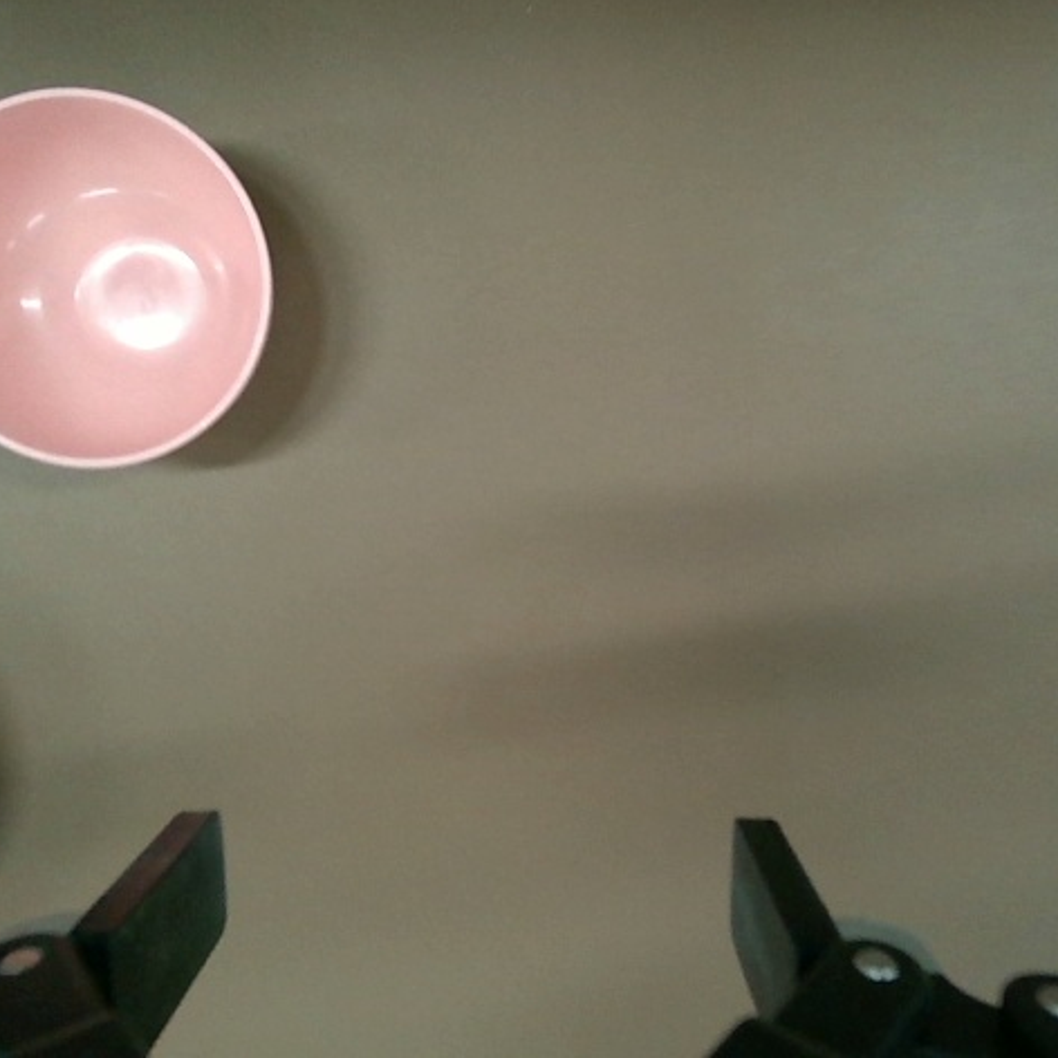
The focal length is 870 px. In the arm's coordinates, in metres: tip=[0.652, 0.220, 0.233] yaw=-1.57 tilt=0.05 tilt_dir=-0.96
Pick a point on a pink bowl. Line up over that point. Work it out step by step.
Pink bowl: pixel (84, 276)
Spot straight below the gripper: (493, 611)
Gap right in the image: about -0.166 m
Gap up in the image: about 0.146 m
Image right, in the arm's axes = (cos(yaw), sin(yaw)) = (cos(-1.57), sin(-1.57)) = (0.001, -1.000)
Image up, in the arm's axes = (-sin(yaw), cos(yaw)) = (1.000, 0.001)
Move = gap right * image right + gap up * image up = -0.166 * (0.001, -1.000) + 0.146 * (1.000, 0.001) = (0.146, 0.166) m
Target = tip + move = (0.652, 0.220) + (0.146, 0.166) = (0.798, 0.386) m
Distance to move = sqrt(0.146^2 + 0.166^2) = 0.221 m
Already lined up (within 0.02 m)? 0.221 >= 0.02, so no
